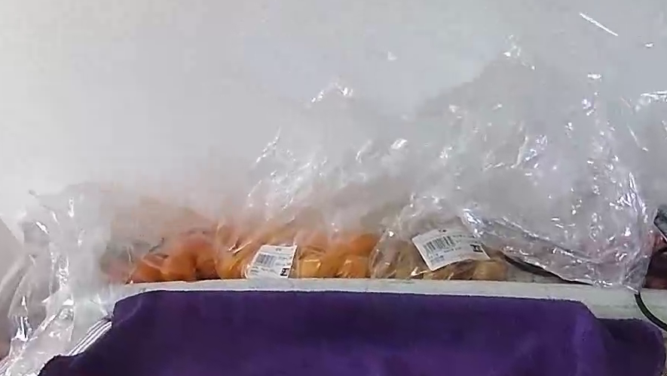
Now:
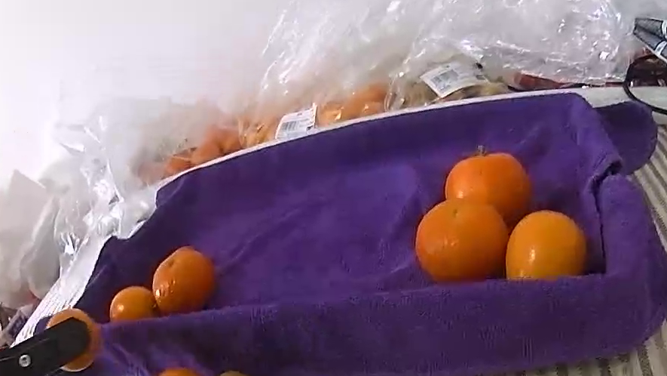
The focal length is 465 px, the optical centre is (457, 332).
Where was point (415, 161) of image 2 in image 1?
[390, 355]
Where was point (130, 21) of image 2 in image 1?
[133, 89]
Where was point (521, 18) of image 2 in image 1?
[533, 186]
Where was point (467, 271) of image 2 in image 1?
out of view
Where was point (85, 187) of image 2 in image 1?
[49, 268]
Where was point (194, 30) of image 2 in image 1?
[192, 119]
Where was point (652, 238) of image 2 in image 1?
out of view
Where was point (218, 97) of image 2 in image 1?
[202, 200]
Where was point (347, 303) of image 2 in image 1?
out of view
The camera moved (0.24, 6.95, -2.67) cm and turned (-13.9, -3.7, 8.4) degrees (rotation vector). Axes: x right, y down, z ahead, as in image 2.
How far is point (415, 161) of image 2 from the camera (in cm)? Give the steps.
In image 1: (390, 355)
Lens distortion: too large to triangulate
Depth by eye ≈ 30.5 cm
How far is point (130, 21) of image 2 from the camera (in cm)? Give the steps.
In image 1: (133, 89)
Lens distortion: too large to triangulate
Depth by eye ≈ 37.8 cm
